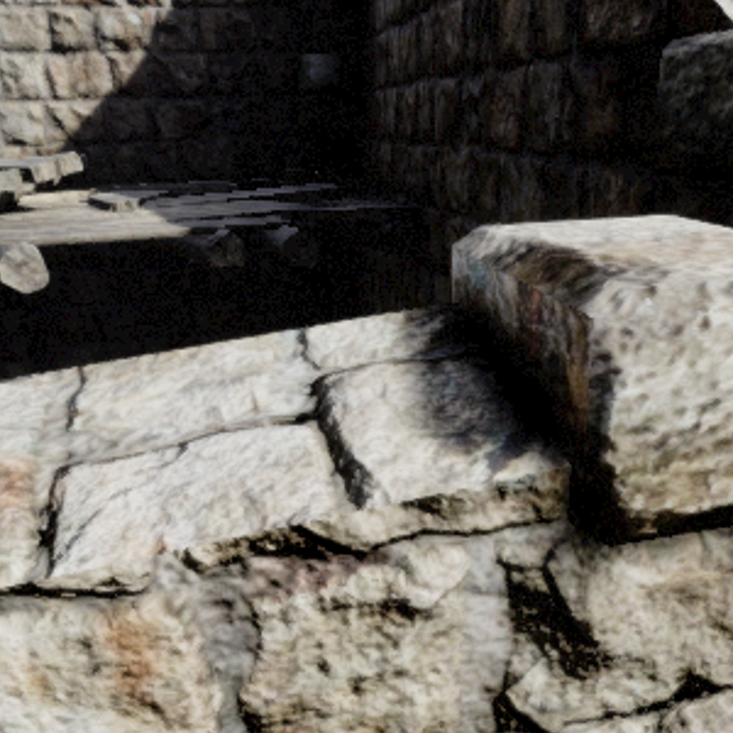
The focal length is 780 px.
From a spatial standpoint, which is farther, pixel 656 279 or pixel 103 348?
pixel 103 348

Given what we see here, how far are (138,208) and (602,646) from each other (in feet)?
19.5

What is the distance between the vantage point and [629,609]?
143 centimetres

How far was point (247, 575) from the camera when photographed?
4.12 ft

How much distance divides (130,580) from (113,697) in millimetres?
216

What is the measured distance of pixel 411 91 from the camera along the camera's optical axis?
6771mm

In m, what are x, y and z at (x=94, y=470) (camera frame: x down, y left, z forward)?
(0.18, 0.46, 1.40)

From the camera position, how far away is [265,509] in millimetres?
1280

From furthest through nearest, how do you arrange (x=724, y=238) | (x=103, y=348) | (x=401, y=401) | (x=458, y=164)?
1. (x=103, y=348)
2. (x=458, y=164)
3. (x=724, y=238)
4. (x=401, y=401)

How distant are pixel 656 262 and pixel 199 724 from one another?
1.13m

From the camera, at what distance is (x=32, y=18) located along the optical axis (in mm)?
9362

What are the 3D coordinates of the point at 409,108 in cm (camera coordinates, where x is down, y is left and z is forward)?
(-218, -41, 688)

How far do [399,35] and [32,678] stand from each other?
677cm

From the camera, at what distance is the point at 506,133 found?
4.78m

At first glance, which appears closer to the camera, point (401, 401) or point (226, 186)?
point (401, 401)

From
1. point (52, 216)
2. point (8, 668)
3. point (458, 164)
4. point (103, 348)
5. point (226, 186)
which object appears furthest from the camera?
point (103, 348)

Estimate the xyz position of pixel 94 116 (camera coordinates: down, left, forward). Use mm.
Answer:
(-2850, 3074, 9716)

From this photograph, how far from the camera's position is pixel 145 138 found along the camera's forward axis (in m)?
9.87

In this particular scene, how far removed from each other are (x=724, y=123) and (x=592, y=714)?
2096 mm

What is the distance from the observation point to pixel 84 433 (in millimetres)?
1490

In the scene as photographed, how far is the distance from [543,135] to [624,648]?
3393 millimetres

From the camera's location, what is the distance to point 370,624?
132 centimetres
